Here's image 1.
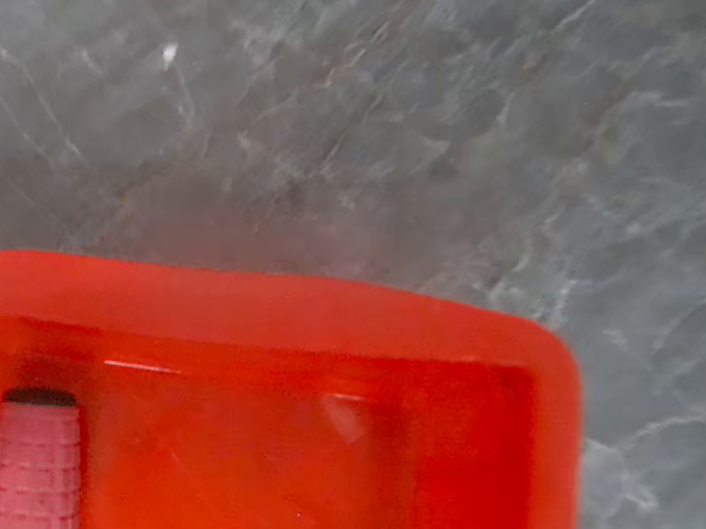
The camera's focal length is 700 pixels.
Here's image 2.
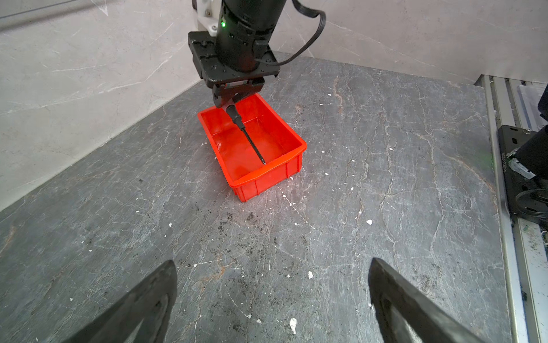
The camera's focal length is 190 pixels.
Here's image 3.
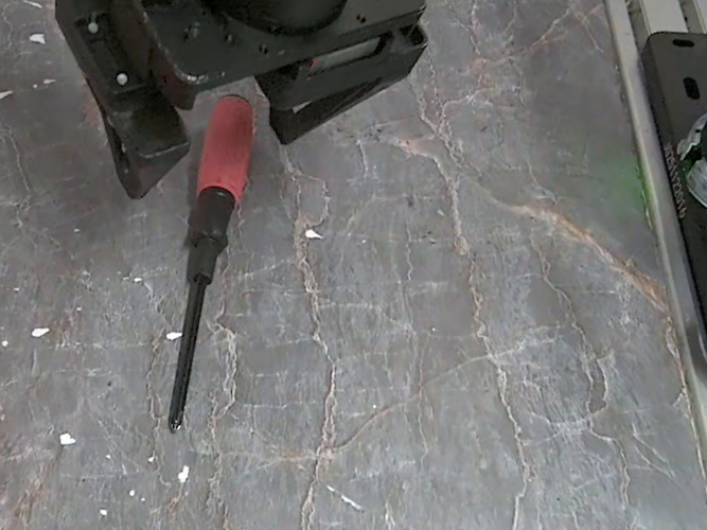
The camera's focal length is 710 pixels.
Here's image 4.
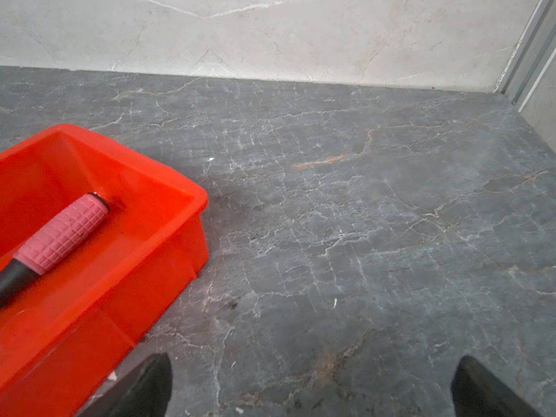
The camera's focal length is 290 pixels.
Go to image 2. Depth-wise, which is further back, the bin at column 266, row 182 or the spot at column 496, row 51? The spot at column 496, row 51
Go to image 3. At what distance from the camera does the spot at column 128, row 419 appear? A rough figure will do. 26 cm
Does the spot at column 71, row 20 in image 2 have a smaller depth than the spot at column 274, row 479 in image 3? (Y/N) N
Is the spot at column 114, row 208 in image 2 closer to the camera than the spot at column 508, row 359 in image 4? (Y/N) N
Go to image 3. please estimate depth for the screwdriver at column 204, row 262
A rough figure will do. 29 cm
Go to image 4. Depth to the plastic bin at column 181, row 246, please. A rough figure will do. 18 cm
